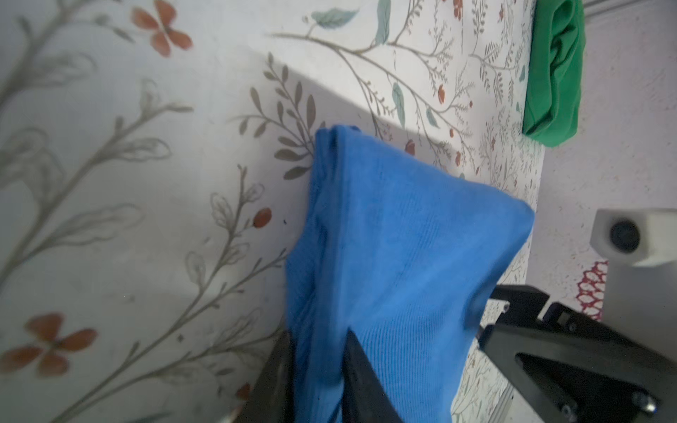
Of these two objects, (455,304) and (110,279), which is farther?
(455,304)

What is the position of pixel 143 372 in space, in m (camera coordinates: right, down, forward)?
(-0.049, 0.042, 0.066)

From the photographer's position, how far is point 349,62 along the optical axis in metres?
0.102

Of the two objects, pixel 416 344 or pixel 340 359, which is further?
pixel 416 344

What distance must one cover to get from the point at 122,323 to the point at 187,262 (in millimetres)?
20

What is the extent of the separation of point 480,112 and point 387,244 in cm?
18.1

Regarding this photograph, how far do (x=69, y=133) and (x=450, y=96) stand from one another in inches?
7.75

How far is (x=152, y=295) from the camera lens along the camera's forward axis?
6.5 cm

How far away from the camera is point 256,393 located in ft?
0.200

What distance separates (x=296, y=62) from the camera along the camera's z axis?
0.281ft

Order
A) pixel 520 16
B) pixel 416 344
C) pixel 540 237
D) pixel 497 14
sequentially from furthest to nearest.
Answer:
pixel 540 237
pixel 520 16
pixel 497 14
pixel 416 344

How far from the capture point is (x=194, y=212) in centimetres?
7.0

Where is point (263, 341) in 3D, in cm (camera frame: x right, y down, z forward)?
(-2.1, 4.6, 8.9)

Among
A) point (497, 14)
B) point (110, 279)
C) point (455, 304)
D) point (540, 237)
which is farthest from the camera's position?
point (540, 237)

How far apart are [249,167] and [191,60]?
3.1 centimetres

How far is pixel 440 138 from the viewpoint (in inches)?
6.42

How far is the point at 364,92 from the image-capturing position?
11.1 centimetres

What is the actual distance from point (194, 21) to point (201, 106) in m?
0.021

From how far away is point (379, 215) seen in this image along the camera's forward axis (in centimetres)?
9.6

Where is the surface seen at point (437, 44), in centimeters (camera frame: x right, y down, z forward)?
(7.3, -9.7, 14.8)

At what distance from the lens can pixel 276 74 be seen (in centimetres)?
8.1

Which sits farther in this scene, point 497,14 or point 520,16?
point 520,16
